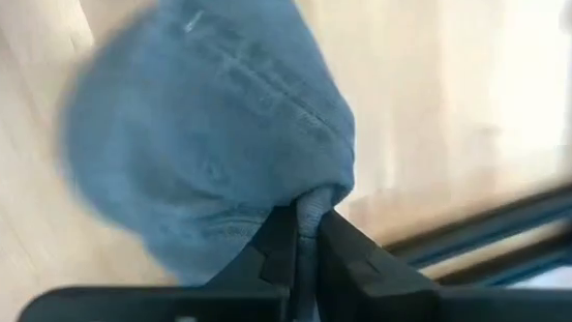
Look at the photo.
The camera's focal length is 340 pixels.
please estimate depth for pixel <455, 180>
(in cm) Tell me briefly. Around 29.2 cm.
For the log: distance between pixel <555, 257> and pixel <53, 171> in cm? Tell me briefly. approx 42.6 cm
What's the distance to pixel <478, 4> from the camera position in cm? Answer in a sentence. It's about 26.3 cm away.
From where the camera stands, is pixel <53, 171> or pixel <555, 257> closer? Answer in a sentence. Pixel <53, 171> is closer.
